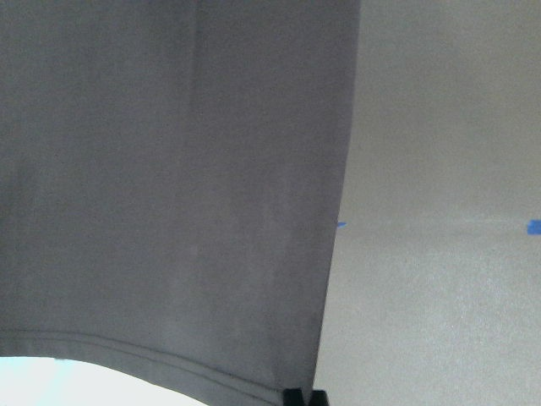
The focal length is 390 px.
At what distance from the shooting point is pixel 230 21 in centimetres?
26.4

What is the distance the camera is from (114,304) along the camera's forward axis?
268 mm

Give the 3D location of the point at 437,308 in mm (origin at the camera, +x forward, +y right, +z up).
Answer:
(282, 120, -77)

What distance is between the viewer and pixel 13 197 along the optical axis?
291 mm

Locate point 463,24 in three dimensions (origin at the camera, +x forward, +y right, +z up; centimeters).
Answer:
(23.8, 11.7, 10.8)

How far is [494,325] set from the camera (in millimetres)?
275

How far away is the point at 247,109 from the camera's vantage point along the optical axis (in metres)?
0.258

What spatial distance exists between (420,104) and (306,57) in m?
0.080

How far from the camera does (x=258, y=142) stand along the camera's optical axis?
0.836 ft

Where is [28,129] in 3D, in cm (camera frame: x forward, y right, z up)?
(29.4, -18.3, 5.4)

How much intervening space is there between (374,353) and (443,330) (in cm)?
5.4

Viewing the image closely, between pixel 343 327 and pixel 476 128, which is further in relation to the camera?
pixel 343 327

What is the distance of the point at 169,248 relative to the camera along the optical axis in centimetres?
26.2

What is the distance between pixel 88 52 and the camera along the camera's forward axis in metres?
0.287

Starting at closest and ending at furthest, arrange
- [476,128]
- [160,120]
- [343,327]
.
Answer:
[476,128] → [160,120] → [343,327]

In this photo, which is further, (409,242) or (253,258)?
(409,242)

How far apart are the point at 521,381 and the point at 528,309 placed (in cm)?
5.7

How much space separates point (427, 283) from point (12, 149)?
1.060 ft

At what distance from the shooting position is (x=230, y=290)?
24.7 cm

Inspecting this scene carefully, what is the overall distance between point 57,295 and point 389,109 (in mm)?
265

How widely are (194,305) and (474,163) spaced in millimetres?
203

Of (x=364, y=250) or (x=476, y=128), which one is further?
(x=364, y=250)

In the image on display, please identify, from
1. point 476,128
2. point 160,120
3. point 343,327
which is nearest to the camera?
point 476,128
